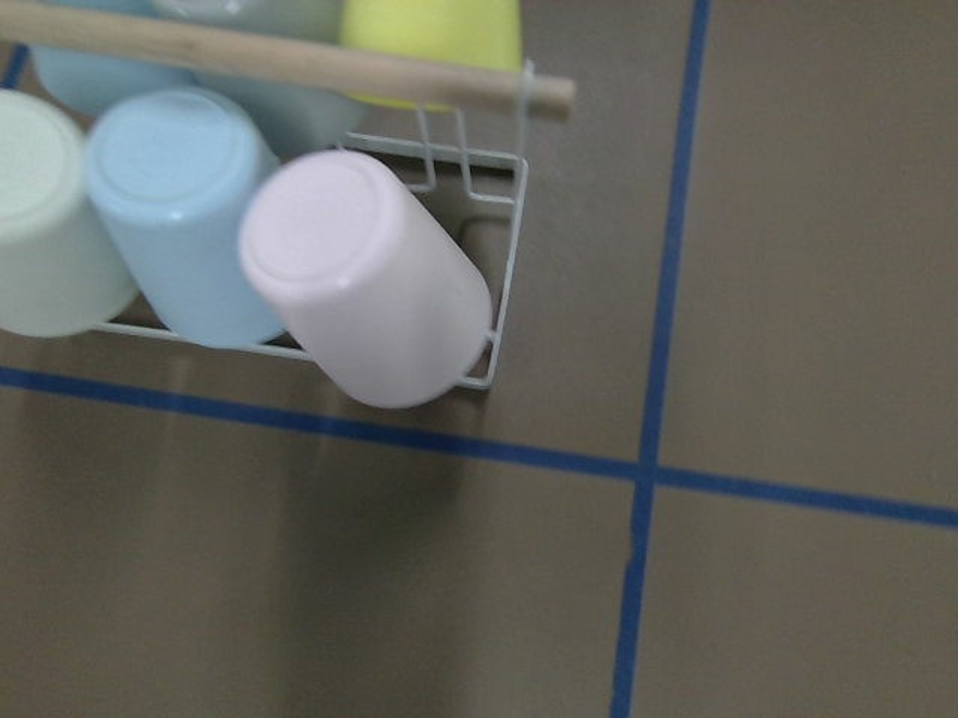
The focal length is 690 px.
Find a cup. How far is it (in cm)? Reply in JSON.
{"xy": [370, 284], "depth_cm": 21.8}
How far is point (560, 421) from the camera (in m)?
0.37
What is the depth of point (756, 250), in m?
0.39
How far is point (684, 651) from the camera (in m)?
0.34
